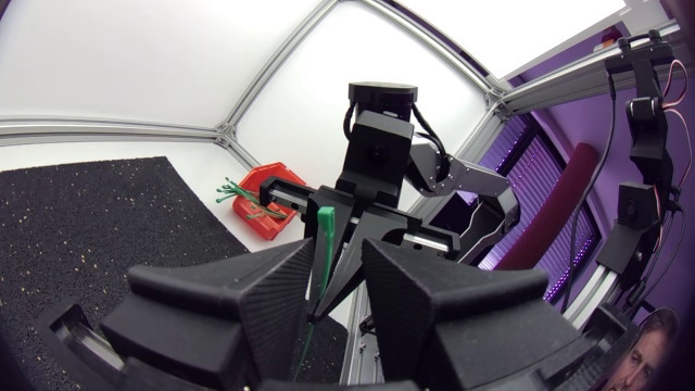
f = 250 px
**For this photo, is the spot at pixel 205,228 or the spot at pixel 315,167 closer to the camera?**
spot at pixel 205,228

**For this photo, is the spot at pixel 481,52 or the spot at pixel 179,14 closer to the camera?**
spot at pixel 179,14

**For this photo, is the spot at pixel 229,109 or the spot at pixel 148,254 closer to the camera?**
spot at pixel 148,254

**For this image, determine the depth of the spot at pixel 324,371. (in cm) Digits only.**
31.7

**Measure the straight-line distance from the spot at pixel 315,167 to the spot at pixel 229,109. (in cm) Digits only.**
39.0

